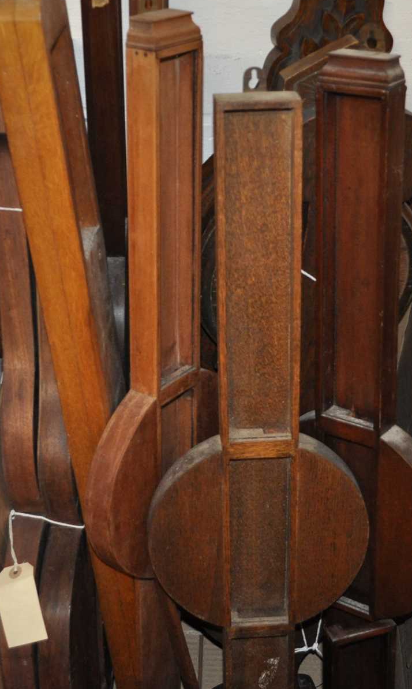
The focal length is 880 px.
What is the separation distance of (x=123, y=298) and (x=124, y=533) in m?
0.34

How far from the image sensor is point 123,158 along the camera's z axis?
3.51 ft

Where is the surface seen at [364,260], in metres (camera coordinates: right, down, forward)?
(0.15, -0.08, 0.81)

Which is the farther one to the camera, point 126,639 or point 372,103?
point 126,639

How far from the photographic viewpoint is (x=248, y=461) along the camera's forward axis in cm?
82

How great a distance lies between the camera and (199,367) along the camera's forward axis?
911 mm

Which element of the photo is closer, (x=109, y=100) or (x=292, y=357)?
(x=292, y=357)

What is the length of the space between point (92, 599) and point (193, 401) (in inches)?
14.5

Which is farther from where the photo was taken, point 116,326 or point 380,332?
point 116,326

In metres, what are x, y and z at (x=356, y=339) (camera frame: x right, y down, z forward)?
(0.15, 0.00, 0.85)

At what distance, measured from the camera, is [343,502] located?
862 millimetres

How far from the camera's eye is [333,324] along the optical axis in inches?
33.9

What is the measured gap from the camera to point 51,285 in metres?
0.80

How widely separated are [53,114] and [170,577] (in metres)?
0.46

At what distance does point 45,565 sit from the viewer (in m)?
1.04

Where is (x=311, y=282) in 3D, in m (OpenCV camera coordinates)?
(0.12, -0.07, 1.03)

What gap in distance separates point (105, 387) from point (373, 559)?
0.35 meters

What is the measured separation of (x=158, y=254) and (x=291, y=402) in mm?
177

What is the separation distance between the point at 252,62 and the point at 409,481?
59 centimetres

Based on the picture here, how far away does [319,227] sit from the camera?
82 centimetres

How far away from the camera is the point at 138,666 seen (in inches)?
40.7
